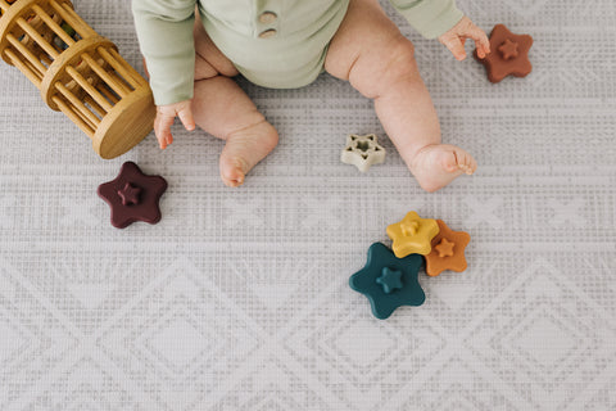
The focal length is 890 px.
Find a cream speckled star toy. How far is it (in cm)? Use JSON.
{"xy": [362, 152], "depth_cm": 119.8}
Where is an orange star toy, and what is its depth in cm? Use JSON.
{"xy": [507, 54], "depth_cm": 122.1}
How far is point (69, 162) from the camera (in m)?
1.230
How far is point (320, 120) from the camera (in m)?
1.238
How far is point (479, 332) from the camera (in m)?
1.200
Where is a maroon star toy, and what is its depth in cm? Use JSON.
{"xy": [132, 195], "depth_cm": 119.2}
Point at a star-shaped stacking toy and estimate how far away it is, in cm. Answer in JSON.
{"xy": [389, 280], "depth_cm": 116.8}
